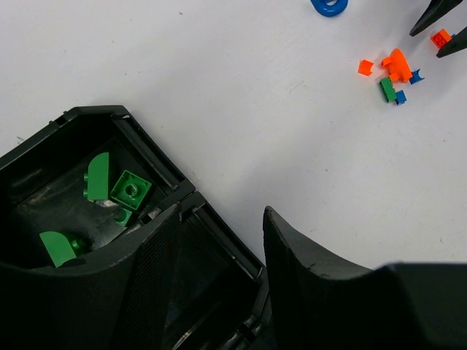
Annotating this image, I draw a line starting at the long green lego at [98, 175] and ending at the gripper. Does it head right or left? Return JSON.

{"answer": "right"}

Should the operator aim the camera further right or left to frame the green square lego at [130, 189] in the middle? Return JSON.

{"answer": "left"}

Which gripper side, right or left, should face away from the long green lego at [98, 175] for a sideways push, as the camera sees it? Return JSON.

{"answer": "right"}

